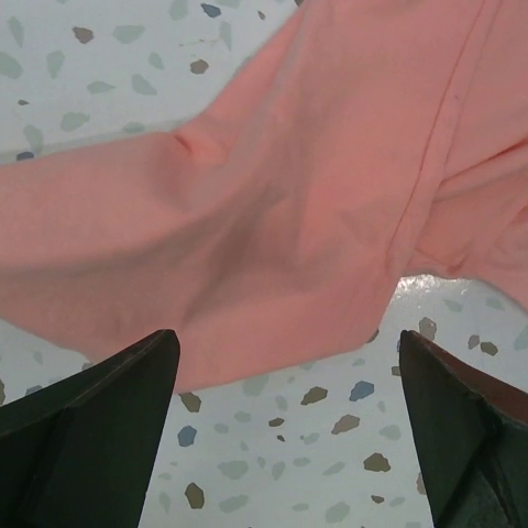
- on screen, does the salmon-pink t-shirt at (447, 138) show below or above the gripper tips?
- above
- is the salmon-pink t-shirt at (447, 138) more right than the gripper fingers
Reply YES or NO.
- YES
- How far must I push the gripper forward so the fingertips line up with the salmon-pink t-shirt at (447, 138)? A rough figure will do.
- 15 centimetres
